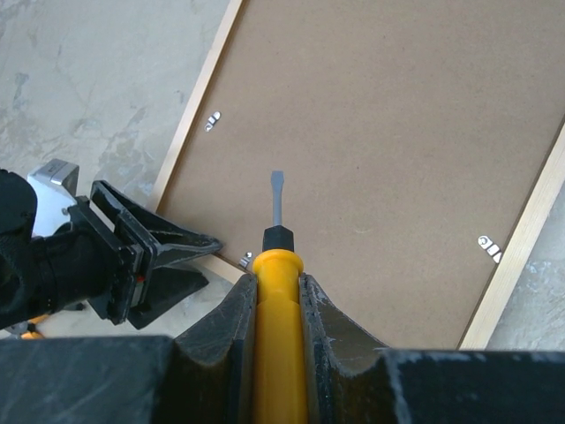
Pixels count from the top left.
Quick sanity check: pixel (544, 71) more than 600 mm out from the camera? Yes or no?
no

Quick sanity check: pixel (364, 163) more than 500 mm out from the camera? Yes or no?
no

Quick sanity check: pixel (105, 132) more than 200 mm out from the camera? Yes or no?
yes

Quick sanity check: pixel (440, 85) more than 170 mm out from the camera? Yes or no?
yes

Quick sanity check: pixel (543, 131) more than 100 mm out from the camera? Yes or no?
yes

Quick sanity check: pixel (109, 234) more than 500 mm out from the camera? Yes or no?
no

